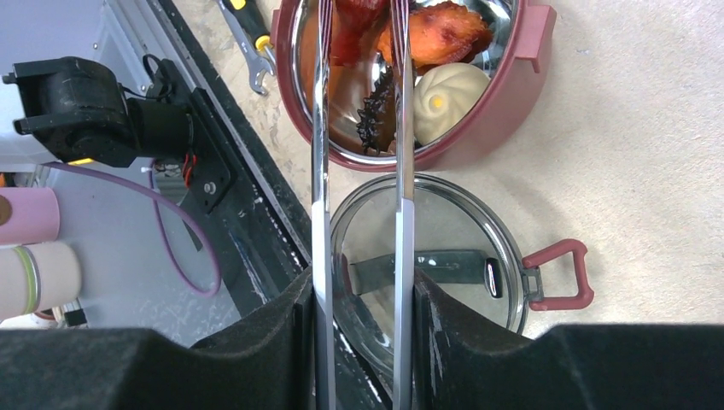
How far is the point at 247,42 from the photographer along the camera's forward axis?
37.3cm

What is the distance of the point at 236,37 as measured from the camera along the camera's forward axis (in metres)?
0.39

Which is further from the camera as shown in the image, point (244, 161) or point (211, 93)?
point (211, 93)

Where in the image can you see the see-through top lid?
(444, 248)

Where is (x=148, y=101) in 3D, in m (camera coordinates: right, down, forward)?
(-0.237, -0.117, 0.394)

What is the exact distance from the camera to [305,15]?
0.746 feet

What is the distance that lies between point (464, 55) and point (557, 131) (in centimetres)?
7.7

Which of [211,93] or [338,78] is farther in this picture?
[211,93]

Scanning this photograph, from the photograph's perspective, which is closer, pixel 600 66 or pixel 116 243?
pixel 600 66

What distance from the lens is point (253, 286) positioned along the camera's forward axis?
0.39 meters

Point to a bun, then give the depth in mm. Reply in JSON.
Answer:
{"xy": [449, 95], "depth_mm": 224}

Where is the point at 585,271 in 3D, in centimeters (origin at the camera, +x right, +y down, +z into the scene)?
(12.0, 3.4, 20.4)

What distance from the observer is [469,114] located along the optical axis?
162 mm

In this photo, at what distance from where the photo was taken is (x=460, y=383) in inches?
2.37

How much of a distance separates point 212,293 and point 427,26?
0.36 metres

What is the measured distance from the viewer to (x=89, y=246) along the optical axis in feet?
2.10

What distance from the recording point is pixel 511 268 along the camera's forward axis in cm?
20.7

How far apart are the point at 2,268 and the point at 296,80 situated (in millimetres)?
654

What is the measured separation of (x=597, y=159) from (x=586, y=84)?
0.04 metres
